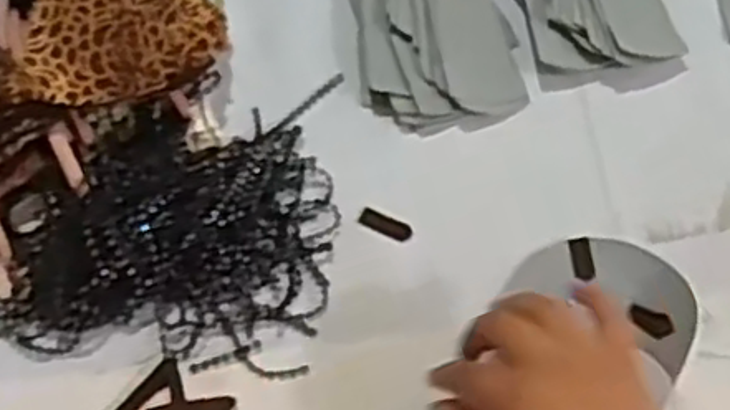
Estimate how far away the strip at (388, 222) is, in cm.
54.8
